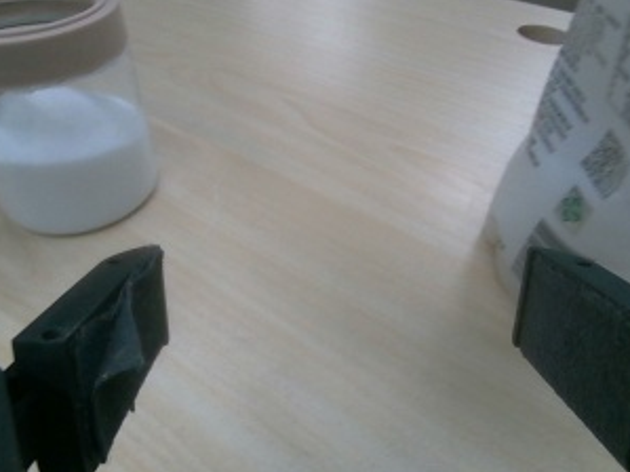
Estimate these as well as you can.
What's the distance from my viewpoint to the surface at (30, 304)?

The depth is 194 mm.

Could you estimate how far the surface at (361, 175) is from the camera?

264 mm from the camera.

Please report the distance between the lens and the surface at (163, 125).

Roughly 297 mm from the viewpoint.

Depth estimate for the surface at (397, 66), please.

About 361 mm.

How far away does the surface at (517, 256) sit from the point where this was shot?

It's roughly 195 mm from the lens.

